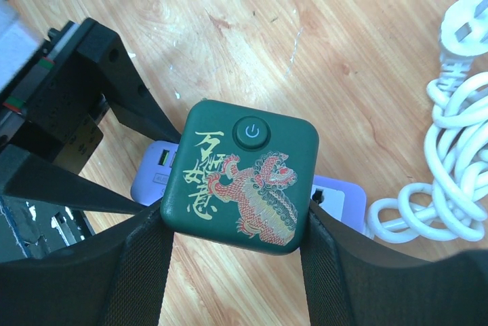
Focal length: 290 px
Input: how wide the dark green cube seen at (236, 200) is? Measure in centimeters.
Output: Around 5.4 centimeters, I'd say.
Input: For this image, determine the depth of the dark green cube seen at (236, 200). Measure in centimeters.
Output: Close to 10.8 centimeters.
